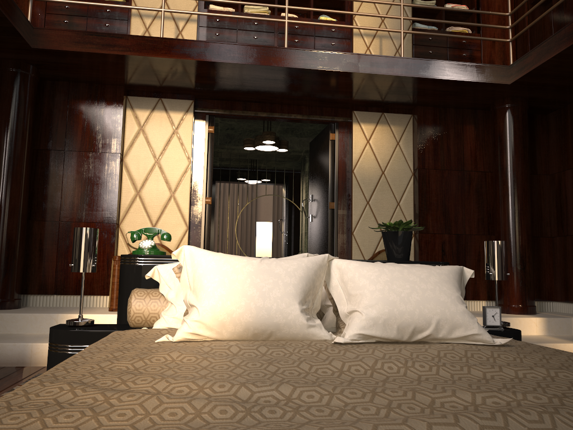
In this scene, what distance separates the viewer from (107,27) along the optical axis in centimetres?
456

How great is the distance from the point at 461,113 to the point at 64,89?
3654 mm

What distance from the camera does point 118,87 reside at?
14.3 ft

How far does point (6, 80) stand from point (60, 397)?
379 centimetres

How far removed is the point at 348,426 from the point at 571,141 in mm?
4749

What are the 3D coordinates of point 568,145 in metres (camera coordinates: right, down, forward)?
(2.61, -0.64, 4.59)

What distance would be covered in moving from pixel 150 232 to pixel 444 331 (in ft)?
4.55

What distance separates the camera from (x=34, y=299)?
4.09 metres

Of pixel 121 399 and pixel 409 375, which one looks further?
pixel 409 375

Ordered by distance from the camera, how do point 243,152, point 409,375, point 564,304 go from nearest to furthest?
1. point 409,375
2. point 564,304
3. point 243,152

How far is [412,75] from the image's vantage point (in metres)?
4.05

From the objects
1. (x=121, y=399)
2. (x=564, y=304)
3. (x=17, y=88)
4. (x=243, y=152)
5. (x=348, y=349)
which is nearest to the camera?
(x=121, y=399)

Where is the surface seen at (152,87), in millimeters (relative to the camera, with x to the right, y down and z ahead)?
(-1190, -1131, 4407)

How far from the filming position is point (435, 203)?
4647 mm

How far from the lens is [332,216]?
15.7 ft

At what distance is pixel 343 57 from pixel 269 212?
9.32ft

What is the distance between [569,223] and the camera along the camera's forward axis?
453 cm

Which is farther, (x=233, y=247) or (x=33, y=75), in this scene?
(x=233, y=247)

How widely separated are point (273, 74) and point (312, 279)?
9.27 feet

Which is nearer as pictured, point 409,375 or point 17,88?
point 409,375

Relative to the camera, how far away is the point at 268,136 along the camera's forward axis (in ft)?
17.1

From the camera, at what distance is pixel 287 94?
4506 millimetres

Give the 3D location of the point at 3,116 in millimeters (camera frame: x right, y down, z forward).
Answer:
(-2190, -759, 3834)
